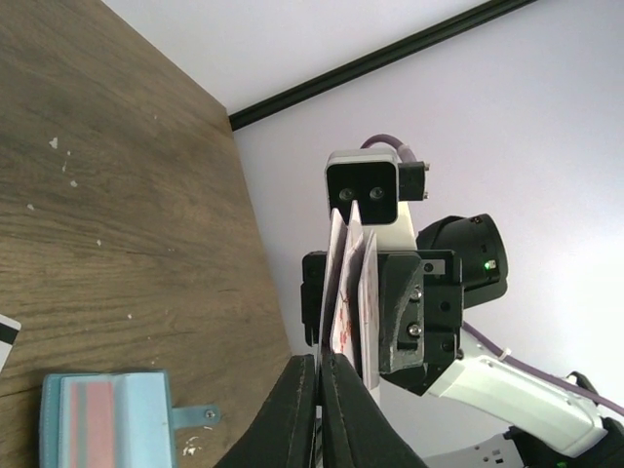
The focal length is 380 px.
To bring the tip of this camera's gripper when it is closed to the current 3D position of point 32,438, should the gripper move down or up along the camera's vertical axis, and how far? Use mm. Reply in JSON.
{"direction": "down", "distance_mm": 115}

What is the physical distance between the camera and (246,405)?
0.572 m

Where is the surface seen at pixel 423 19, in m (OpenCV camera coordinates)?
(0.231, -0.469, 0.814)

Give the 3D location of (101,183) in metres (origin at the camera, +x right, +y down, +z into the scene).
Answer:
(-0.248, -0.062, 0.439)

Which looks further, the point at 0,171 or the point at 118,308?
the point at 118,308

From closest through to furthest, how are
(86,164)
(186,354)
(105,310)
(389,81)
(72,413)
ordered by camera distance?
(72,413) < (105,310) < (86,164) < (186,354) < (389,81)

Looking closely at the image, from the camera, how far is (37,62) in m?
0.408

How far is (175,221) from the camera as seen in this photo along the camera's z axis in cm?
56.0

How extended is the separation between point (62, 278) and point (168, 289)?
0.151m

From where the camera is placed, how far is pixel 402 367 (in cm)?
19.1

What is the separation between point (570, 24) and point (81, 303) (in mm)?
1009

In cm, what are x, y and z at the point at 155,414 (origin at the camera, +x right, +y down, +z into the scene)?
(-16.1, 17.8, 38.1)

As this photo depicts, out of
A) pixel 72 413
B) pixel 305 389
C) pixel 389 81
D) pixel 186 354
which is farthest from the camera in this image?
pixel 389 81

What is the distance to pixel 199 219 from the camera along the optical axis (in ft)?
2.050

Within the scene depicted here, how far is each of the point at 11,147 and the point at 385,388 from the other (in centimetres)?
73.3

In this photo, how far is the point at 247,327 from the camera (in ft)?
2.156

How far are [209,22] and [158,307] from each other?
50.8 cm

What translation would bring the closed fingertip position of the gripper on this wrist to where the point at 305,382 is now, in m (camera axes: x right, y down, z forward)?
(-0.003, -0.005, -0.018)

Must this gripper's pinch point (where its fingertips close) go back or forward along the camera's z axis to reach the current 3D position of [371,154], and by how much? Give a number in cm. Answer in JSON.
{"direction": "forward", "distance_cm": 12.7}

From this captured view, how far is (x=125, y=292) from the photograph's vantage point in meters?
0.417

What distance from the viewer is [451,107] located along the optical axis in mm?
839

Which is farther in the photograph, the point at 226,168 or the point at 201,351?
the point at 226,168

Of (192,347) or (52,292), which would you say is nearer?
(52,292)

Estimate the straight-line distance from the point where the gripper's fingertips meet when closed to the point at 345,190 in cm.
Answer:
14.8

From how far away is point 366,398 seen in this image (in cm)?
6.9

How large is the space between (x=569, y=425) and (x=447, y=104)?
677 millimetres

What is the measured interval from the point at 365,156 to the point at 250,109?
804 mm
